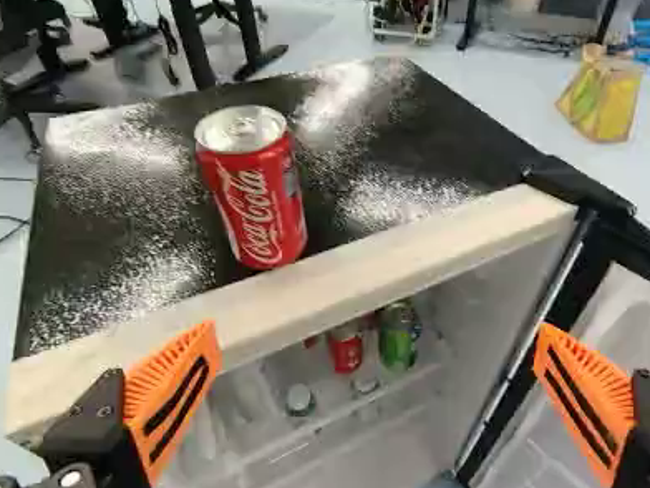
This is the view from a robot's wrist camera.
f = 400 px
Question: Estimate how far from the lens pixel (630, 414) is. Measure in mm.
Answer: 110 millimeters

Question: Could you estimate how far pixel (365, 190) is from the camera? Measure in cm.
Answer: 36.7 centimeters

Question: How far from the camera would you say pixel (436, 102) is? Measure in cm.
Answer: 47.9 centimeters

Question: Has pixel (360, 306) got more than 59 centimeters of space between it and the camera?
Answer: nope

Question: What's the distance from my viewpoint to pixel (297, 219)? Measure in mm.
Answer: 294 millimeters

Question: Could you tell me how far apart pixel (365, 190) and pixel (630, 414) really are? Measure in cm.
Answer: 28.2 centimeters

